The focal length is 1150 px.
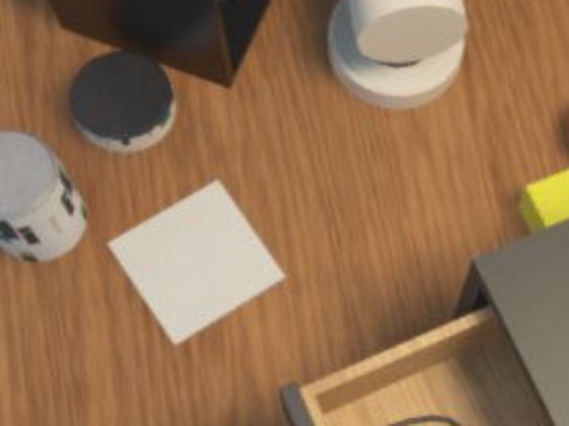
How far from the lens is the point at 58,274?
1020mm

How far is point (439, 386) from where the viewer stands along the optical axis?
0.83 metres

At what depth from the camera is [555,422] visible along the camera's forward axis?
2.309ft

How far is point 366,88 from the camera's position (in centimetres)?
103.7
